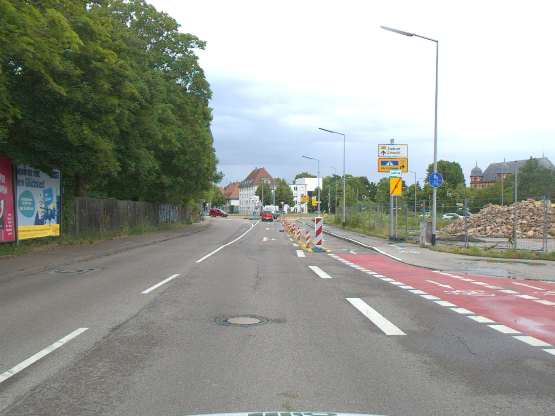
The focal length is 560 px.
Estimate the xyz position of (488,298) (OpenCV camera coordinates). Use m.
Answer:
(3.65, 1.50, 9.82)

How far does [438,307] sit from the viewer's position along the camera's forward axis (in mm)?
8874

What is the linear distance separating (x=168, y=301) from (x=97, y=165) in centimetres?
1309

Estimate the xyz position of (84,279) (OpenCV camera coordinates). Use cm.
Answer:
(-418, 147, 1201)

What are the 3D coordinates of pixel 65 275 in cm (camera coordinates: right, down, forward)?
(-487, 148, 1271)

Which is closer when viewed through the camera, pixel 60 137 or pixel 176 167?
pixel 60 137

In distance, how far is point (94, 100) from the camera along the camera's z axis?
18.2 meters

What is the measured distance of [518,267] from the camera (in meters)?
16.1

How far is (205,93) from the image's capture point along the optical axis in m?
41.2

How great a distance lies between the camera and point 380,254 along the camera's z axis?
20.3 m

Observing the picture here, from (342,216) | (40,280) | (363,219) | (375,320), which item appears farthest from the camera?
(342,216)

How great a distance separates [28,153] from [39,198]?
3186mm

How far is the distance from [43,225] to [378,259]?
40.1 ft

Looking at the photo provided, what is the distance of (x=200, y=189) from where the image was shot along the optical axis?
50374 mm

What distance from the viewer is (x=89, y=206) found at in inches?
1022

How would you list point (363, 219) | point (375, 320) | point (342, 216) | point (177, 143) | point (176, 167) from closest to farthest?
point (375, 320) < point (177, 143) < point (176, 167) < point (363, 219) < point (342, 216)

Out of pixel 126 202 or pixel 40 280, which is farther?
pixel 126 202

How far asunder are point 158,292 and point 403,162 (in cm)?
2253

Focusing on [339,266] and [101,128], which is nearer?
[339,266]

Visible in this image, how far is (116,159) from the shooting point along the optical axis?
76.2 ft

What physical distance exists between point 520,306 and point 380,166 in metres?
21.4

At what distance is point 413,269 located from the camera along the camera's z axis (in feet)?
48.8

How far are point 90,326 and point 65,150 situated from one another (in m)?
12.0
